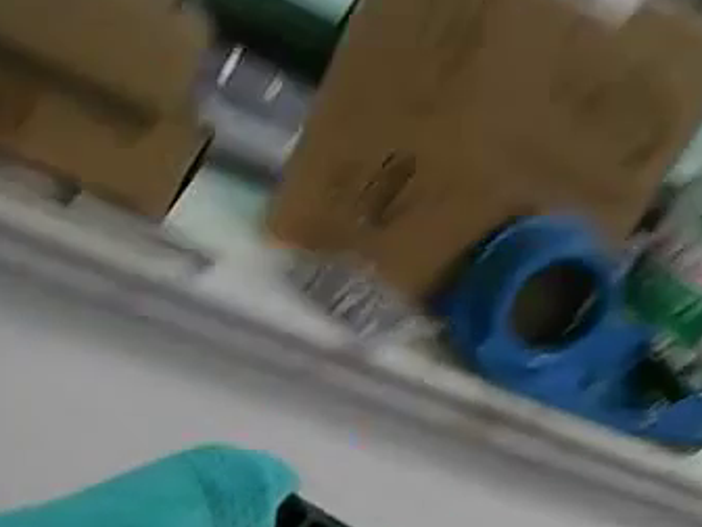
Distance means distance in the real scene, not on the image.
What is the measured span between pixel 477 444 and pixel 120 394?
202 mm

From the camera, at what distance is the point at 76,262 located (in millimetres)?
465

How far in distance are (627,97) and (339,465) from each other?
281 mm

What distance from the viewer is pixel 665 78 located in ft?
1.97

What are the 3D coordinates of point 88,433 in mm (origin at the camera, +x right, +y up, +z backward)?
(-141, -91, -497)

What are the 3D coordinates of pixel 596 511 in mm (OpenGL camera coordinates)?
(144, -146, -565)

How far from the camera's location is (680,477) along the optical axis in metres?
0.56

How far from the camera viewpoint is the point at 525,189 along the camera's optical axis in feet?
1.98

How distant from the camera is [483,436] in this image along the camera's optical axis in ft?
1.75

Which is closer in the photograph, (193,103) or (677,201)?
(193,103)

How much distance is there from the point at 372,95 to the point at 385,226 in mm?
81

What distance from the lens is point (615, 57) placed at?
23.13 inches

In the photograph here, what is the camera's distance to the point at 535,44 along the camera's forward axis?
0.58m

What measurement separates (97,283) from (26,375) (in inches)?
2.52

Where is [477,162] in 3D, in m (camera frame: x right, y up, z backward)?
(0.076, 0.061, -0.590)

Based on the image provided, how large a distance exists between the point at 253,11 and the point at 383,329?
286 millimetres

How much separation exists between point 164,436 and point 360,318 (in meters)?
0.13

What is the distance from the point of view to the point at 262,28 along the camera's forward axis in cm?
71.3

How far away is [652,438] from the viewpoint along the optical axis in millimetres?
584
